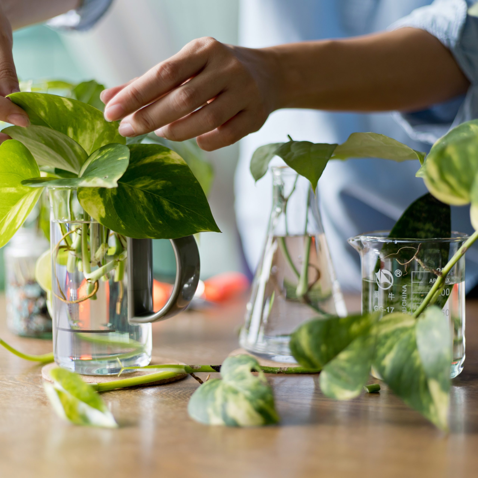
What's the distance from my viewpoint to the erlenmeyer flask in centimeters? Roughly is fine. 57
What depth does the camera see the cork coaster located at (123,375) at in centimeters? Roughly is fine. 51
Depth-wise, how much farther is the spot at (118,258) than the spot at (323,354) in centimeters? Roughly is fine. 9
